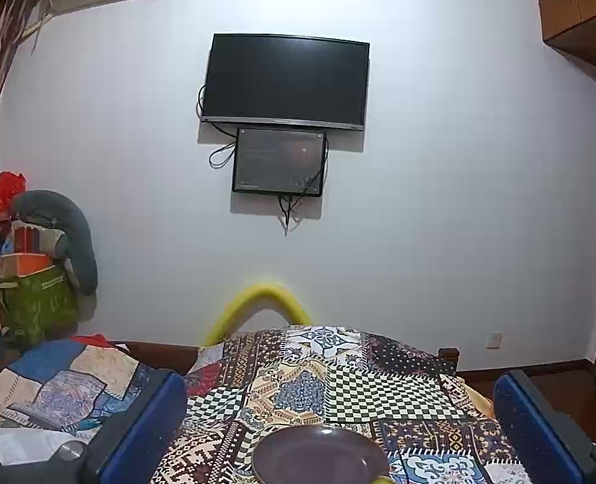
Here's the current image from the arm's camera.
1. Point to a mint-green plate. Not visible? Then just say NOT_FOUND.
NOT_FOUND
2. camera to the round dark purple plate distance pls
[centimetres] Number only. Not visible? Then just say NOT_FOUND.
47.1
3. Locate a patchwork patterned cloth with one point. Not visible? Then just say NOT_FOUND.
316,391
